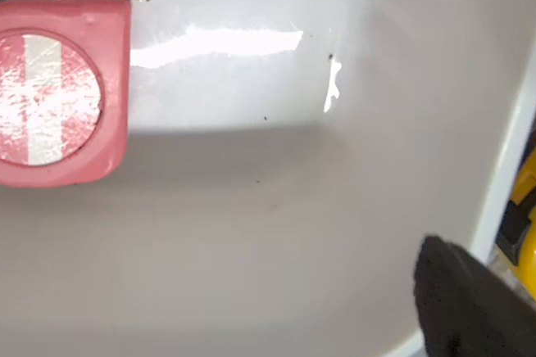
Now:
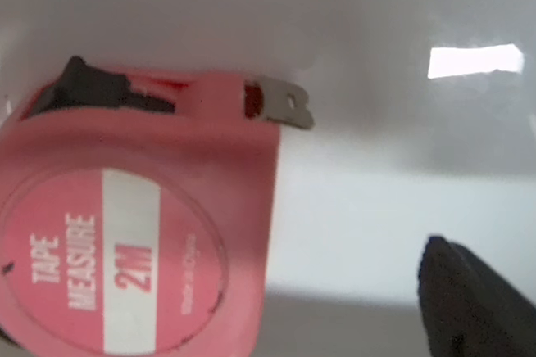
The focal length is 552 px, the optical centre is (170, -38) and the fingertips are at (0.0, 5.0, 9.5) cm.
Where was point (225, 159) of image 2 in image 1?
[98, 19]
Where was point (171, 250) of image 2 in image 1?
[68, 85]
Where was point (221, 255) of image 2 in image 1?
[99, 84]
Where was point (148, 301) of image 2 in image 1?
[56, 124]
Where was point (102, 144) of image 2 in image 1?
[21, 21]
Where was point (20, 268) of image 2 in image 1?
out of view
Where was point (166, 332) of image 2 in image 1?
[68, 144]
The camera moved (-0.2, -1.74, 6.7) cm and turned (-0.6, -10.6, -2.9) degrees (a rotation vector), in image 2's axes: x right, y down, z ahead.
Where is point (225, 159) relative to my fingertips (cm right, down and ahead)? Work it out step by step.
Match in image 1: (98, 19)
Lens distortion: small
With the camera's turn undone = (98, 19) rotated by (0.6, 10.6, 2.9) degrees = (198, 12)
Disparity in y = 12 - 159 = -147 px
Pixels from centre = 12 - (-38) = 50 px
Depth = (focal length * move down - pixels from centre * move ahead) / disparity = (552 * (-1.74) - 50 * 6.7) / (-147) = (-960.48 - 335) / (-147) = -1295.48 / (-147) = 8.8 cm
Right of the camera ~ 0.9 cm
Down from the camera ~ 2.9 cm
Offset = (right, down, depth) - fingertips = (0.9, 2.9, 8.8) - (0.0, 5.0, 9.5) = (0.9, -2.1, -0.7) cm
Is that point where the fingertips would close? no
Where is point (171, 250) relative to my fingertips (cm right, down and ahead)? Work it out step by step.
Match in image 1: (68, 85)
Lens distortion: small
With the camera's turn undone = (68, 85) rotated by (0.6, 10.6, 2.9) degrees = (166, 74)
Disparity in y = 74 - 250 = -176 px
Pixels from centre = 74 - (-38) = 112 px
Depth = (focal length * move down - pixels from centre * move ahead) / disparity = (552 * (-1.74) - 112 * 6.7) / (-176) = (-960.48 - 750.4) / (-176) = -1710.88 / (-176) = 9.7 cm
Right of the camera ~ 0.0 cm
Down from the camera ~ 4.7 cm
Offset = (right, down, depth) - fingertips = (0.0, 4.7, 9.7) - (0.0, 5.0, 9.5) = (0.0, -0.3, 0.2) cm
Is that point where the fingertips would close? yes
